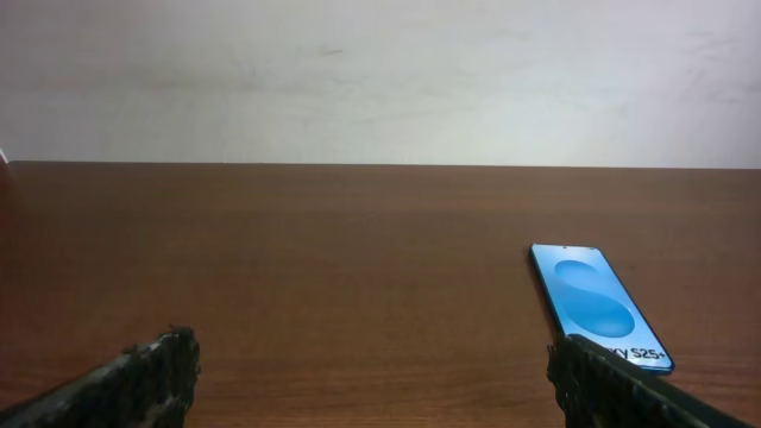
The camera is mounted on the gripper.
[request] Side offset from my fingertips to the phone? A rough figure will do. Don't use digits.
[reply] Right: nineteen centimetres.
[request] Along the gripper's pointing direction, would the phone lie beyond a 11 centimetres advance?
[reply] Yes.
